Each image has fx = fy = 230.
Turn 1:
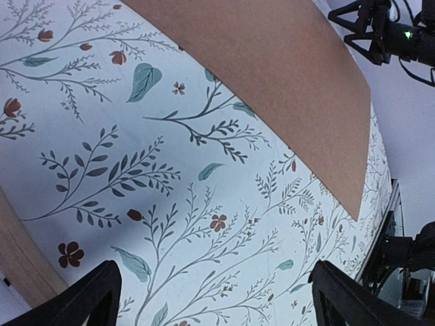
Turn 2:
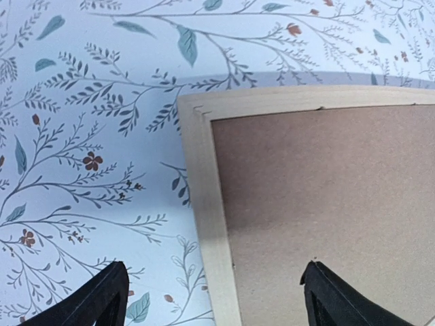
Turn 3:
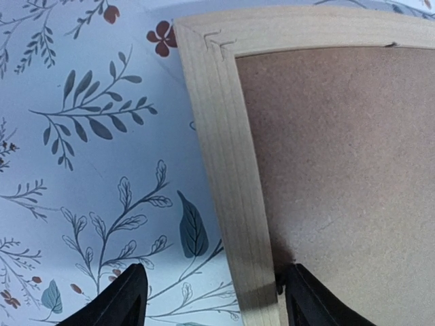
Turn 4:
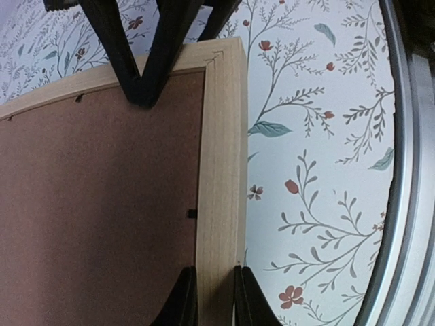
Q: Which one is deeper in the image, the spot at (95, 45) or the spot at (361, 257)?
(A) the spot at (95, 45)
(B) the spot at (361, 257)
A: (A) the spot at (95, 45)
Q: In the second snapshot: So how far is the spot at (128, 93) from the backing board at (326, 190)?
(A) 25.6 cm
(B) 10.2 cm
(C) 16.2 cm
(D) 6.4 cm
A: (C) 16.2 cm
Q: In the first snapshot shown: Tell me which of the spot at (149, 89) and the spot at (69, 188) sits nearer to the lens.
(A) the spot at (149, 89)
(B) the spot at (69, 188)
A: (B) the spot at (69, 188)
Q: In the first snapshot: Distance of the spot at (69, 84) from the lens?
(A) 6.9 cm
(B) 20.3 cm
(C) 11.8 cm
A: (C) 11.8 cm
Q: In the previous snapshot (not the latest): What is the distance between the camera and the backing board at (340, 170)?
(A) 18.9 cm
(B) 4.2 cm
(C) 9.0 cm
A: (C) 9.0 cm
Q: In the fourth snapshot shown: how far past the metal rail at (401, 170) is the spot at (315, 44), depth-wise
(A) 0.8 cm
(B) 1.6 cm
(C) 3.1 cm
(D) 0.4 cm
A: (C) 3.1 cm
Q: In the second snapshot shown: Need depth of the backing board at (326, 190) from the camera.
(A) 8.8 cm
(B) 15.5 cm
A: (B) 15.5 cm
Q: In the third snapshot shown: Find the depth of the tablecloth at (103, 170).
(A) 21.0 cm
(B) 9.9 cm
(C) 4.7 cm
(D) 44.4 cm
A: (B) 9.9 cm
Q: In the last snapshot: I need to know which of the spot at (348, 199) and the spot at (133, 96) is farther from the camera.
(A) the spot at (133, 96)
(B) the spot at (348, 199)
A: (B) the spot at (348, 199)
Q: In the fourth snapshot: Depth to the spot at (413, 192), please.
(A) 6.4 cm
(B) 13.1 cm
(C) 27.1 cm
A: (B) 13.1 cm
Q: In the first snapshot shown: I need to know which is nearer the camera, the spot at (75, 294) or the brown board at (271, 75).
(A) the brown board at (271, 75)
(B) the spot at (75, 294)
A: (B) the spot at (75, 294)
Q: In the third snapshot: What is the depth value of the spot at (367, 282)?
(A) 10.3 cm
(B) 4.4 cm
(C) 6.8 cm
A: (A) 10.3 cm
